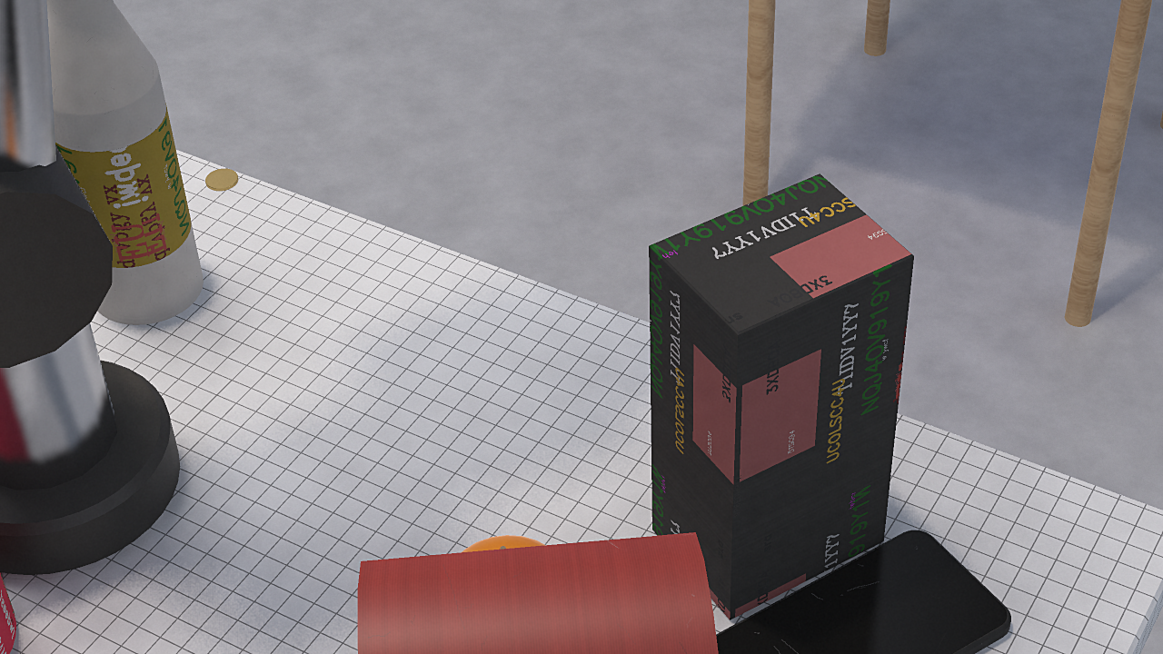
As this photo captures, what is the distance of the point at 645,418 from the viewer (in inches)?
38.82

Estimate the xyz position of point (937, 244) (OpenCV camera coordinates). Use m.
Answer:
(0.402, -0.093, 2.243)

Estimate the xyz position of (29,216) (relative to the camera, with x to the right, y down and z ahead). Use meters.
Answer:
(-0.223, -0.045, 0.804)

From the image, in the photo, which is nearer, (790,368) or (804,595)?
(790,368)

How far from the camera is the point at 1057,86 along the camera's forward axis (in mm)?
2456

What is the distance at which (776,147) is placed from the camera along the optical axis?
2384 mm

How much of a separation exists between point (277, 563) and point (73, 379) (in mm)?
127

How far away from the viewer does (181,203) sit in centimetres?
102.5

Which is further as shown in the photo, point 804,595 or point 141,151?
point 141,151

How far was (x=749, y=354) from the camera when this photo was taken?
2.568 ft

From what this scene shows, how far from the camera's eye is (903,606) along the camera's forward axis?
883 mm

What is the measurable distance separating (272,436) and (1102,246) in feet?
4.231

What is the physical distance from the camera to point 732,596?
87.9 centimetres

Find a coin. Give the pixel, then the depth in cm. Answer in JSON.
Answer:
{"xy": [222, 179], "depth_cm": 113.5}

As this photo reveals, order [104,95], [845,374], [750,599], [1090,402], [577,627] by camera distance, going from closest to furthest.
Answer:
[577,627] → [845,374] → [750,599] → [104,95] → [1090,402]

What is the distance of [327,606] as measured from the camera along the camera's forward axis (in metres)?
0.904

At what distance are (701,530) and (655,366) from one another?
0.261ft

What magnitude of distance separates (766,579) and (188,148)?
166.7 cm
